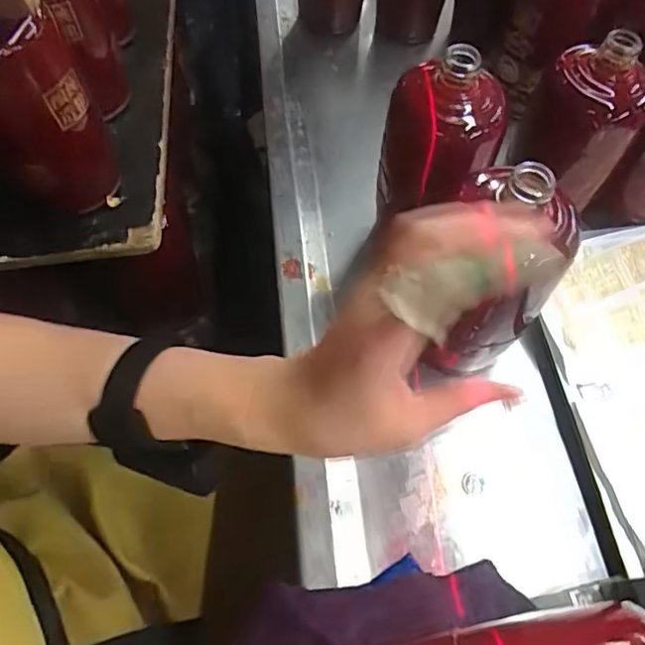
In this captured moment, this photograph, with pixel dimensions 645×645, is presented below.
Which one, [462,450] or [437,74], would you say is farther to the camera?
[462,450]

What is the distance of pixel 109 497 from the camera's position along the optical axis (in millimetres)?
503

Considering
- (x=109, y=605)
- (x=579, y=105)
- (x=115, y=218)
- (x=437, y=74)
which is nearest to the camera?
(x=437, y=74)

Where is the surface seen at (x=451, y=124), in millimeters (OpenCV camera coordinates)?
(85, -130, 355)

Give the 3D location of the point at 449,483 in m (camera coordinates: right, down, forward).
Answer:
(0.090, 0.112, 0.410)

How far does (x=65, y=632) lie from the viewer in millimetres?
414

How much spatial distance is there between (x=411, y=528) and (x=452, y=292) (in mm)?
217

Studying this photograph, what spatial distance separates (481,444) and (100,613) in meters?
0.285

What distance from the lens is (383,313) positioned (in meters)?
0.259

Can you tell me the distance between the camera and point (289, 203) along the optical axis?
1.691 ft

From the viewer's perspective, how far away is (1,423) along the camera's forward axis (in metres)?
0.346

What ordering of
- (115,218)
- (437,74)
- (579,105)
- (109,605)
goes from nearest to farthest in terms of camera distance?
(437,74), (579,105), (109,605), (115,218)

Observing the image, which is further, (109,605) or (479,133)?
(109,605)

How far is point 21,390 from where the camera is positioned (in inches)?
12.99

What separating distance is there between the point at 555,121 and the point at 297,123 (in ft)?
0.848

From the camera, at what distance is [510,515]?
412 mm

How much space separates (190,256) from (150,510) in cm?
29.7

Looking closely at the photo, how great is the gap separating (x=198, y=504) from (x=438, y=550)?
212 mm

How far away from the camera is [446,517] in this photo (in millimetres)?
400

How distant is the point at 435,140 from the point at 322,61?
322 millimetres

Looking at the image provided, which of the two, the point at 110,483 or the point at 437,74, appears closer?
the point at 437,74

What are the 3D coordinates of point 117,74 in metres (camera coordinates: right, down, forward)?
(-0.177, -0.216, 0.486)

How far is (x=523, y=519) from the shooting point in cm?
41.5
